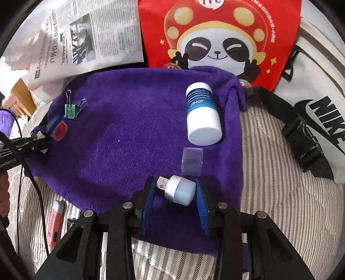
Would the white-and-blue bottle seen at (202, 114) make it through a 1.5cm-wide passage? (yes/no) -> No
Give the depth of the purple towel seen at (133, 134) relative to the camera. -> 16.1cm
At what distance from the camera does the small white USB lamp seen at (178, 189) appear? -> 10.4cm
